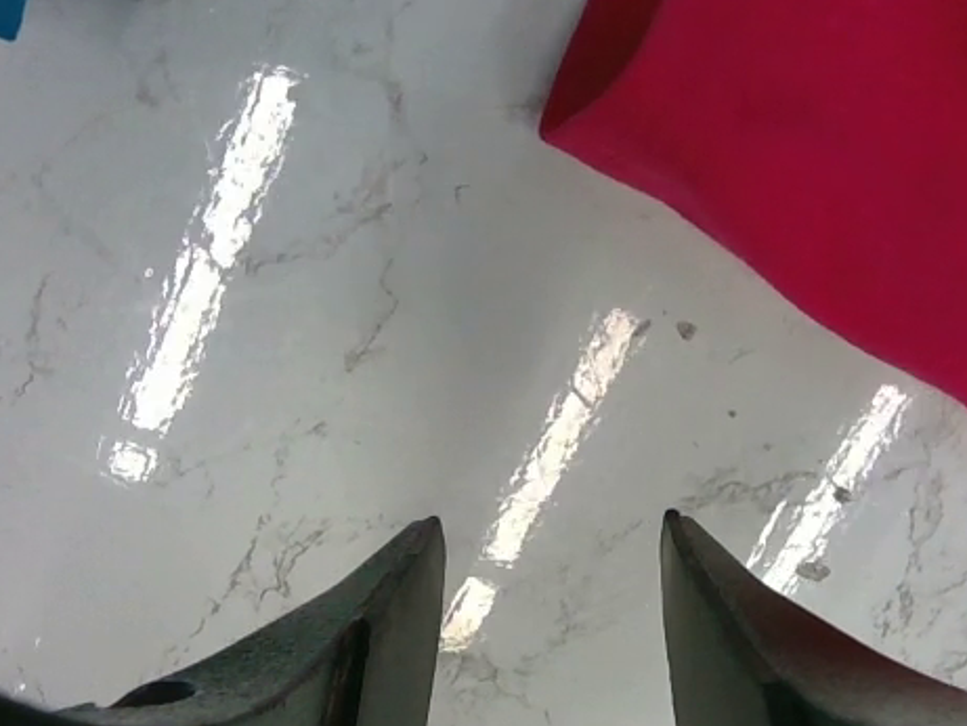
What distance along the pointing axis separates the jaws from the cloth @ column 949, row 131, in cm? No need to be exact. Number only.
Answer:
10
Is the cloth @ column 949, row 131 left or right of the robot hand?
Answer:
right
